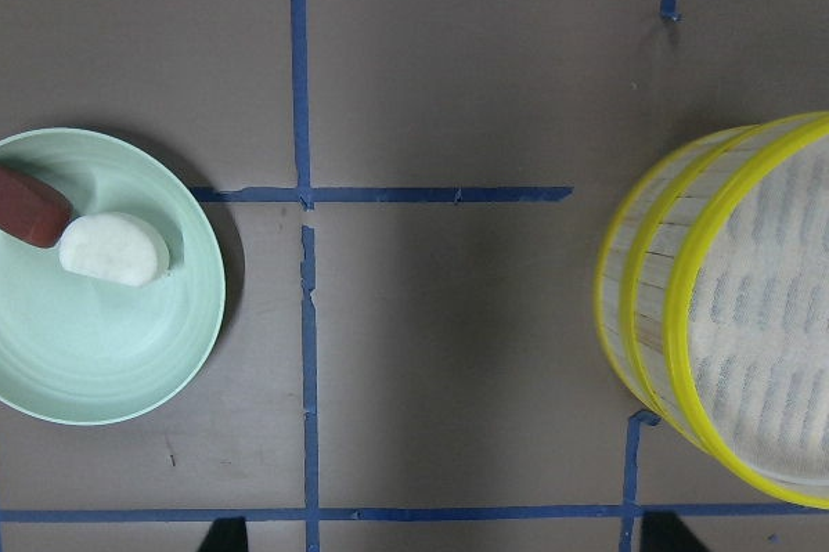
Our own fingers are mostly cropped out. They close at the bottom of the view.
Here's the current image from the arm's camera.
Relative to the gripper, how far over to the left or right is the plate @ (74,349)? left: 24 centimeters
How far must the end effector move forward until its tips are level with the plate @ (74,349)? 30 centimeters
